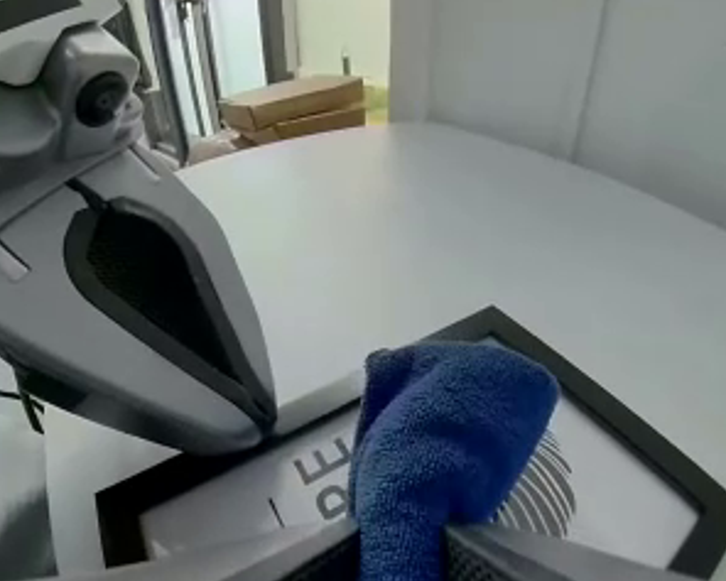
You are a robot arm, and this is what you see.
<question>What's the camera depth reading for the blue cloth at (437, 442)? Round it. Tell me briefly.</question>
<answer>Relative to the camera, the blue cloth at (437, 442) sits at a depth of 10 centimeters.</answer>
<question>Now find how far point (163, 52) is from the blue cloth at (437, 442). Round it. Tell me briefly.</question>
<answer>Measured point to point, the blue cloth at (437, 442) and point (163, 52) are 295 centimeters apart.</answer>
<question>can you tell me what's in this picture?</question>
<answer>a robot gripper holds a blue cloth over a black-framed print on a white table, with another robot arm on the left and cardboard boxes in the background.</answer>
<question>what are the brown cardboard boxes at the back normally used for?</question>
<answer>packing and shipping things</answer>
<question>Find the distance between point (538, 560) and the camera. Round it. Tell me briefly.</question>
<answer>Point (538, 560) is at a depth of 6 centimeters.</answer>
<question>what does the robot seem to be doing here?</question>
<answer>wiping a picture frame</answer>
